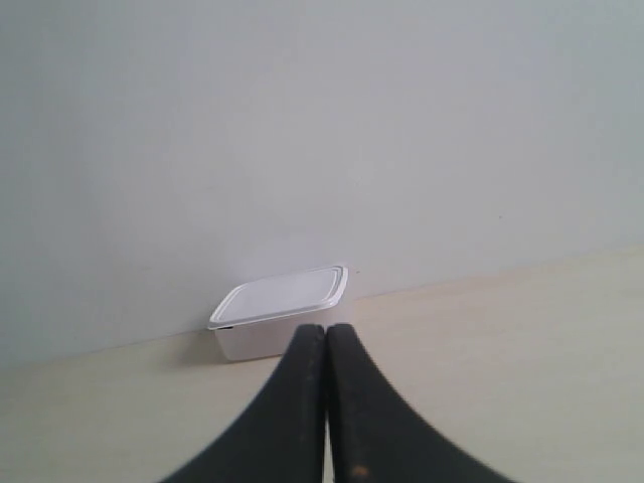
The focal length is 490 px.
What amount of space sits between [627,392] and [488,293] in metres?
0.24

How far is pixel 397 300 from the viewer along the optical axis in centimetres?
69.9

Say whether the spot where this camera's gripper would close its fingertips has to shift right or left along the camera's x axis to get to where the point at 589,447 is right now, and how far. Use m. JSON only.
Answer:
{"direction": "right", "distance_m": 0.202}

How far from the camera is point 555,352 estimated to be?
1.635 feet

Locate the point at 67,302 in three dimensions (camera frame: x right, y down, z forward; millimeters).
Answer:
(-412, 130, 817)

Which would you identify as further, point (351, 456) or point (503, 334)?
point (503, 334)

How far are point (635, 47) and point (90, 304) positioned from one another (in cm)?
84.4

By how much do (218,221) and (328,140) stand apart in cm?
20.6

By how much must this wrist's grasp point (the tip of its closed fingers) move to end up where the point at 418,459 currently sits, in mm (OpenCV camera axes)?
(11, -3, -55)

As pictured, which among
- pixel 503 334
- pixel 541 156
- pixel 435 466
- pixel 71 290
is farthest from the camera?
pixel 71 290

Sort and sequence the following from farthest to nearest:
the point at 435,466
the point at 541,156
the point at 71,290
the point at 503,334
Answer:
the point at 71,290 > the point at 541,156 > the point at 503,334 > the point at 435,466

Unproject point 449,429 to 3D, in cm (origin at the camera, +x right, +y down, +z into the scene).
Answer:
(11.3, 18.1, 43.9)

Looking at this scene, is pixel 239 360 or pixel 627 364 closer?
pixel 627 364

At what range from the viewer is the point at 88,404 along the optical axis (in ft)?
2.21

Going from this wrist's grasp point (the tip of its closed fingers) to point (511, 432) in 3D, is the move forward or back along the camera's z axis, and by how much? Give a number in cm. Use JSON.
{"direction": "forward", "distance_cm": 29.6}

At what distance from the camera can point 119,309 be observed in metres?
0.81

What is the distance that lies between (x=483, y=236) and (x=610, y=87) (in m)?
0.23

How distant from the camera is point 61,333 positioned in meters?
0.84

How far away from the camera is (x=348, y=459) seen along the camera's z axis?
67 millimetres

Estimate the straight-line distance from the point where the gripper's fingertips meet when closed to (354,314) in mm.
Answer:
586

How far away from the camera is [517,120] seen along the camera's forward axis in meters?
0.62

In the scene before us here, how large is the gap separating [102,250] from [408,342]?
1.609 ft

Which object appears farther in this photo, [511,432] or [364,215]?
[364,215]

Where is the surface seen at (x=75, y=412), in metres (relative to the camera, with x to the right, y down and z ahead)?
(-0.322, 0.250, 0.661)

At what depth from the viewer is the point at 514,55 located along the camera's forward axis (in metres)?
0.60

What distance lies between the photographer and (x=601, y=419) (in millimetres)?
402

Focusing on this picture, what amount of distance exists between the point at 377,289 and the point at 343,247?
0.08m
